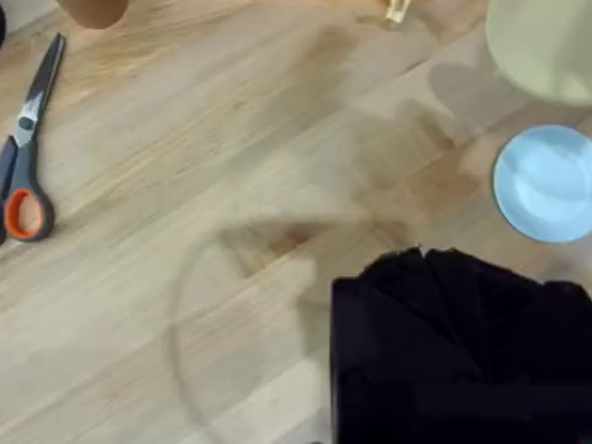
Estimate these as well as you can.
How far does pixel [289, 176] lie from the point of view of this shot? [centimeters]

Somewhere near 42.8 cm.

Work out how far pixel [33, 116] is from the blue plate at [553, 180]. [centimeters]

Straight line: 49.2 cm.

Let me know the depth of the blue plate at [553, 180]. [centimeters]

41.9 cm or so.

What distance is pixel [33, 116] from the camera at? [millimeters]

430 mm or so.

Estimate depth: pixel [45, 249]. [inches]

Around 16.7 in.

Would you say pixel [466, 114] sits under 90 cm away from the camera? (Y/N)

Y.

